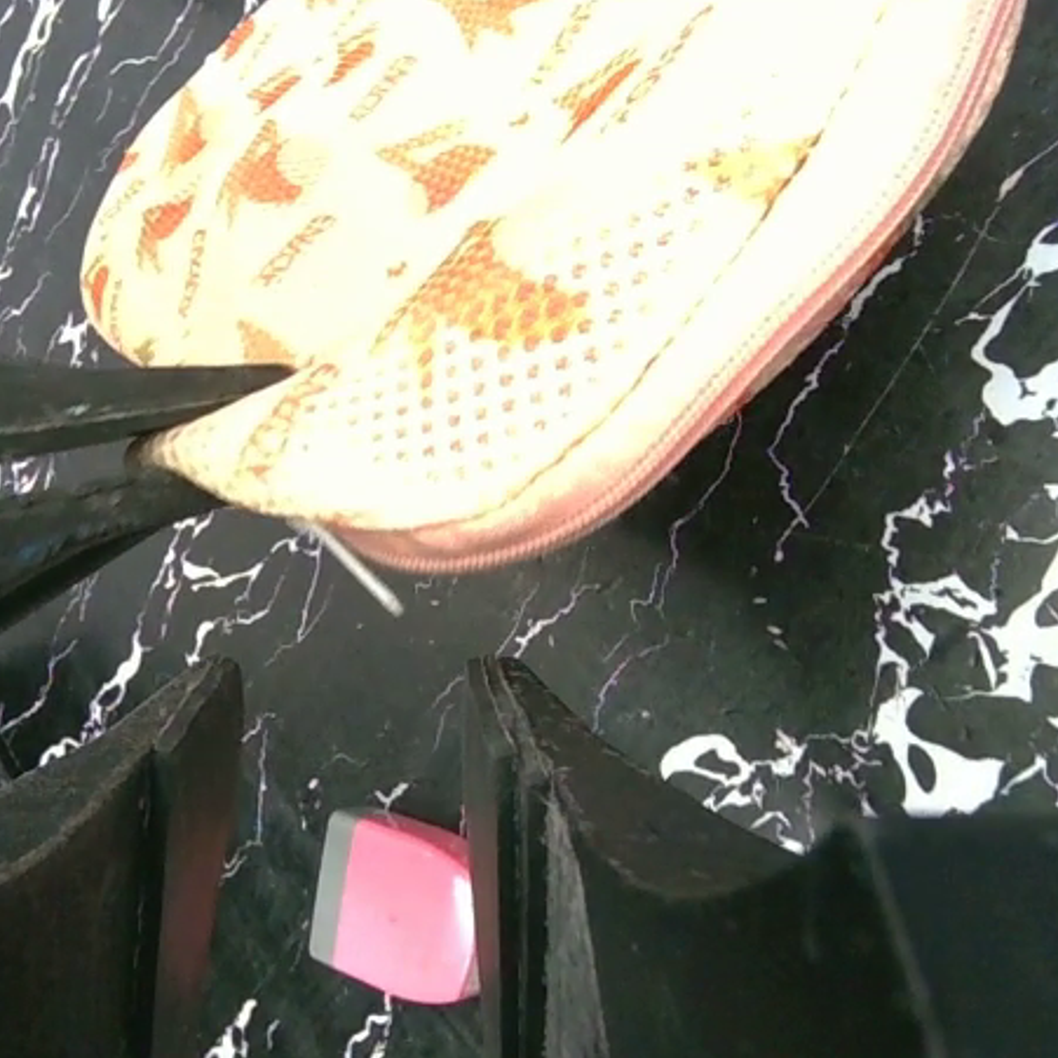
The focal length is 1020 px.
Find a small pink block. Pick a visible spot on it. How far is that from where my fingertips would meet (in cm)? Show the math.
Where the fingertips would meet: at (348, 674), depth: about 14.9 cm
Small pink block: at (392, 897), depth: about 27.1 cm
Forward = object depth - fingertip depth = 27.1 - 14.9 = 12.2 cm
Right of the fingertips: about 0.5 cm
Down from the fingertips: about 7.3 cm
Distance = sqrt(forward^2 + right^2 + down^2) = sqrt(12.2^2 + 0.5^2 + 7.3^2) = 14.2 cm
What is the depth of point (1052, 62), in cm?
21.6
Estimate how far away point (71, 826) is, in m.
0.08
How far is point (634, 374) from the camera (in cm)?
11.3
